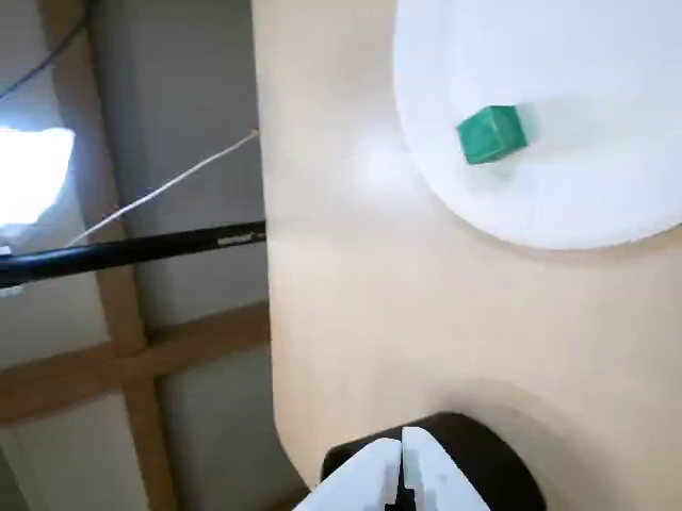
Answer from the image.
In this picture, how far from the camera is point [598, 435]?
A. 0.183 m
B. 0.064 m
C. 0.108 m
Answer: A. 0.183 m
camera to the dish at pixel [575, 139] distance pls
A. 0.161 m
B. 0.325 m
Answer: A. 0.161 m
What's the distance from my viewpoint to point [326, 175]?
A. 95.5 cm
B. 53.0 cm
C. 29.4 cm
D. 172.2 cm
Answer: C. 29.4 cm
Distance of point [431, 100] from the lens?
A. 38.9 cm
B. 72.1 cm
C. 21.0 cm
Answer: C. 21.0 cm
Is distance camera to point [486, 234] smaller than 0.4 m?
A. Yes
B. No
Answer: A. Yes
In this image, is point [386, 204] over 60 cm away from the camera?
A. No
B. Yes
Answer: A. No
